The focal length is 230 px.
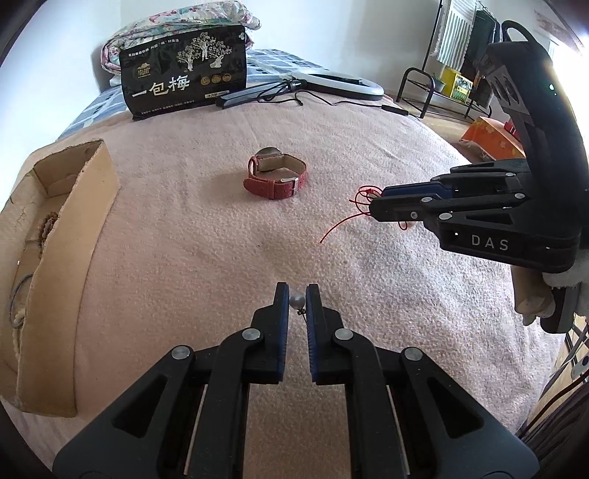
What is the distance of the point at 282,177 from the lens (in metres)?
0.23

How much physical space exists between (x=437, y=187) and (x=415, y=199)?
3.0cm

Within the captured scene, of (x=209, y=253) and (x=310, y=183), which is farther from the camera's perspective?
(x=310, y=183)

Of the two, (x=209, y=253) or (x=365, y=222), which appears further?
(x=365, y=222)

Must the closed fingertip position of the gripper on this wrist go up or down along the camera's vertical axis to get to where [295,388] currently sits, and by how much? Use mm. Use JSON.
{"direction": "down", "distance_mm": 59}

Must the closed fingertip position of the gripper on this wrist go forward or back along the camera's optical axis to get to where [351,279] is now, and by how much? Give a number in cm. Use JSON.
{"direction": "forward", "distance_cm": 3.4}

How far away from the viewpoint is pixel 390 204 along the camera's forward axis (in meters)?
0.15

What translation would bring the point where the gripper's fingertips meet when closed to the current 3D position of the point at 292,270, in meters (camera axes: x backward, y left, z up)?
(-0.035, 0.001, 0.007)

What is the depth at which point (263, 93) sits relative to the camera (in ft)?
1.20

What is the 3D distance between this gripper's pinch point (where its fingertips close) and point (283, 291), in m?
0.02

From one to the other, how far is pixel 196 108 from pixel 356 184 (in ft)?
1.05

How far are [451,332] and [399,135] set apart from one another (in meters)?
0.33

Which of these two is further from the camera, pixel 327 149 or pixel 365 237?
pixel 327 149

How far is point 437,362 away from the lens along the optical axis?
125 millimetres

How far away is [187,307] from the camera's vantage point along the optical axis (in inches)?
5.35

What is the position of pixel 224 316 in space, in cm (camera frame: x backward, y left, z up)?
(-13.7, 4.7, -5.6)

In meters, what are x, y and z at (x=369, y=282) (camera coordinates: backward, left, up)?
(-0.165, -0.057, -0.039)

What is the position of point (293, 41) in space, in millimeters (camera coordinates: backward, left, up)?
(-1189, 14, 1345)

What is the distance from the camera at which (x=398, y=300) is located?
6.16 inches

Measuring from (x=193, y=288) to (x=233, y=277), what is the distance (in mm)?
30

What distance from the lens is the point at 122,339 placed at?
111 millimetres

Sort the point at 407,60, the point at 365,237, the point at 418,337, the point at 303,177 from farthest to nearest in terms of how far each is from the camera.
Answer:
the point at 407,60 > the point at 303,177 > the point at 365,237 > the point at 418,337

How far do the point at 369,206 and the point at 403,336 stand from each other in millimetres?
100

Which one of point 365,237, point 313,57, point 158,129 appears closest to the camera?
point 365,237

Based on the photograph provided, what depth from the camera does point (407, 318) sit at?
0.15 m

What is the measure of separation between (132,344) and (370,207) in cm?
20.0

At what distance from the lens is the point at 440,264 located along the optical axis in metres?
0.18
